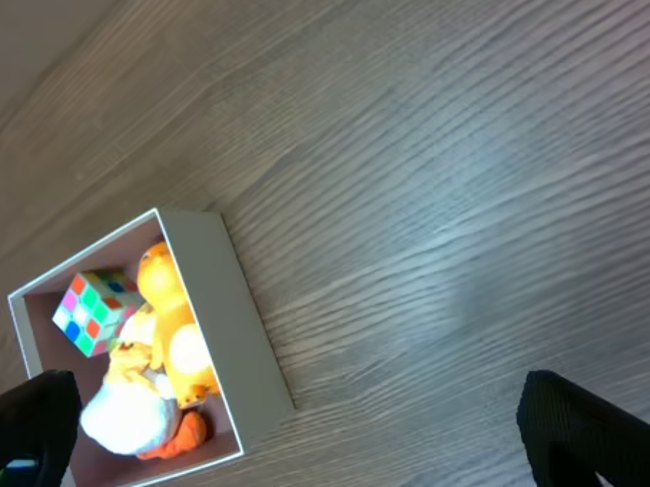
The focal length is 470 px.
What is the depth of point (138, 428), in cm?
39.6
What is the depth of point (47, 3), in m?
0.470
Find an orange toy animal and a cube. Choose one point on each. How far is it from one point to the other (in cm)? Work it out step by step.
Orange toy animal: at (179, 345), depth ≈ 37.0 cm
Cube: at (103, 300), depth ≈ 42.4 cm
Difference across the image ≈ 8.7 cm
Depth difference = 42.4 − 37.0 = 5.4 cm
Distance = √(difference across the image² + depth difference²) = √(8.7² + 5.4²) = 10.2 cm
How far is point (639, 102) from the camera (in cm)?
31.0
